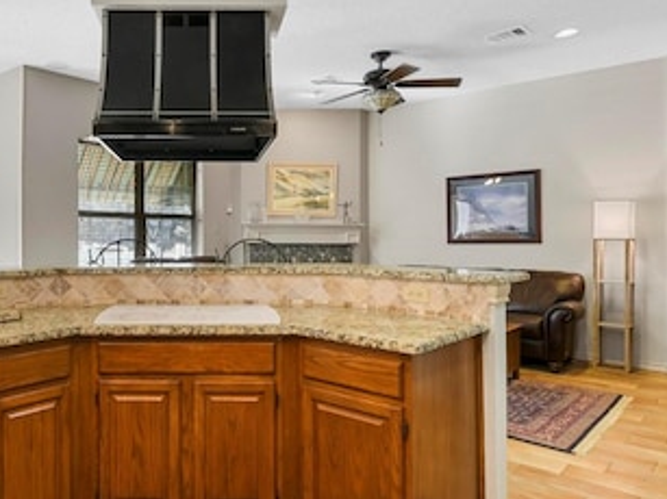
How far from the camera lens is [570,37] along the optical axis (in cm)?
495

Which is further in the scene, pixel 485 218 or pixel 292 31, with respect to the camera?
pixel 485 218

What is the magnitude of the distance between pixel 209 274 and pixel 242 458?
87 cm

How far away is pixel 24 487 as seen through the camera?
188 cm

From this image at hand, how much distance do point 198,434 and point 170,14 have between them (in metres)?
1.79

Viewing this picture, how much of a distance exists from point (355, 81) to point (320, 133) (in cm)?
137

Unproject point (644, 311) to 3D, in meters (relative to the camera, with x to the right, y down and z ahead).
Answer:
(2.63, 0.54, 5.93)

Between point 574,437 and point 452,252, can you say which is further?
point 452,252

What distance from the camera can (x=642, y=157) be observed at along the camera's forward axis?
230 inches

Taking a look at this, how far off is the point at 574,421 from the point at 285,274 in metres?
2.48

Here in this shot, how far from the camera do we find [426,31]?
4.53 m

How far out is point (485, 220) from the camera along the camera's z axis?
659 cm

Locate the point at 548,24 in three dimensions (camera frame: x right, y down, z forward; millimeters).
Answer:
(1477, -1651, 4596)

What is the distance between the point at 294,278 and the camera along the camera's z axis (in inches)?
108

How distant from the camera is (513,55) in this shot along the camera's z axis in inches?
211

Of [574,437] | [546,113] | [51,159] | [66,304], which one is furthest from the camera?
[546,113]

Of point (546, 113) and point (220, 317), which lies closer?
point (220, 317)

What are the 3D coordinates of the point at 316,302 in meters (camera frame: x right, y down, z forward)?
(-0.11, 0.25, 2.73)

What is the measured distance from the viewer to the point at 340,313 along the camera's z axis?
8.37 feet

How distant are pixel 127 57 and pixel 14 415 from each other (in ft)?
5.04

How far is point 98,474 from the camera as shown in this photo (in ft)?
6.97

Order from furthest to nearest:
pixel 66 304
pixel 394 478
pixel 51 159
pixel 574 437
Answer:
pixel 51 159 → pixel 574 437 → pixel 66 304 → pixel 394 478

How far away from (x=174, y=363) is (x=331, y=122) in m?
5.35
